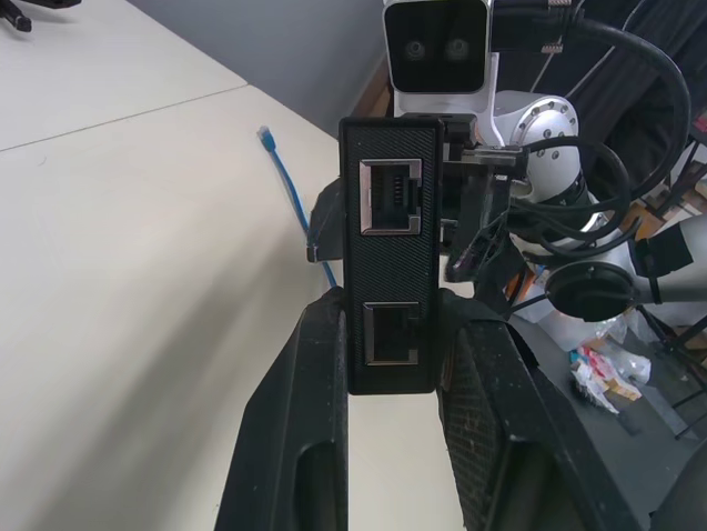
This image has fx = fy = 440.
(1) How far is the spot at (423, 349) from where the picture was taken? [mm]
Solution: 92
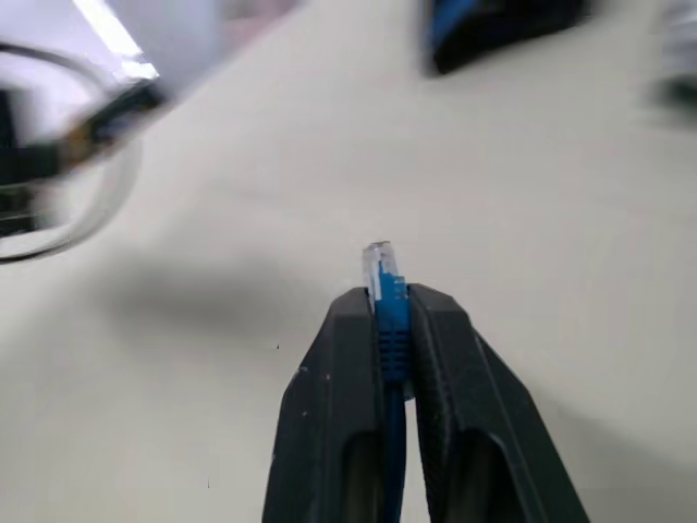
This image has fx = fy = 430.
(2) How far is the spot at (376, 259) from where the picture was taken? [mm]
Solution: 97
